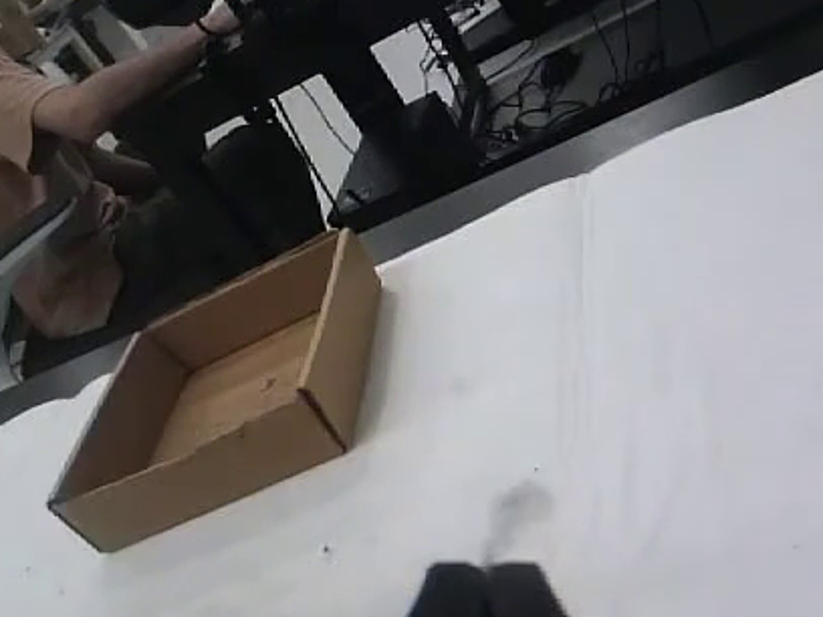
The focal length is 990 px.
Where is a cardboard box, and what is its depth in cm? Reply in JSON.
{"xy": [232, 396], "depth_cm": 56.6}
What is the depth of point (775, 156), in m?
0.468
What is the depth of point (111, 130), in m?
1.491
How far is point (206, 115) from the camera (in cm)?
145.2
